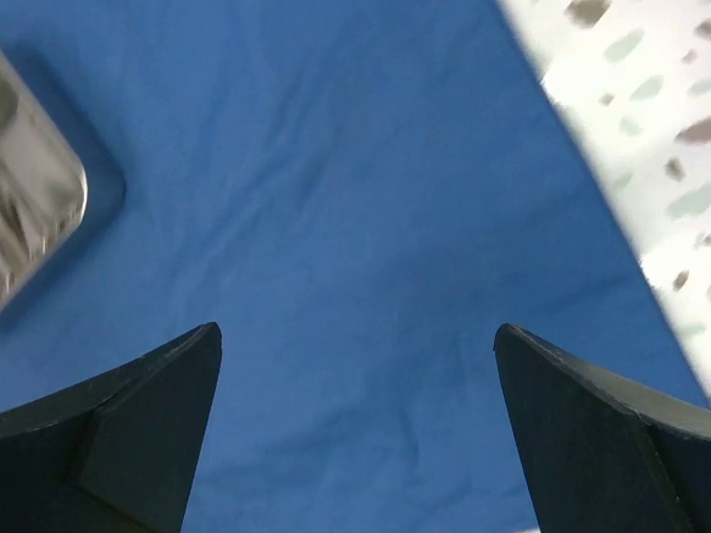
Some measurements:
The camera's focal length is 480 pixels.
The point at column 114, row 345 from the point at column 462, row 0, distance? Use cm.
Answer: 36.3 cm
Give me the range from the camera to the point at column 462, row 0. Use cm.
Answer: 27.4 cm
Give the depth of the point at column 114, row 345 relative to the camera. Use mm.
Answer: 399 mm
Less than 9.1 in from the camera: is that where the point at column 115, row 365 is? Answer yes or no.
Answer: no
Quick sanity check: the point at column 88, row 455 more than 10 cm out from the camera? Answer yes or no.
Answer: no
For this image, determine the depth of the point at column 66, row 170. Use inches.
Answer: 14.9 in
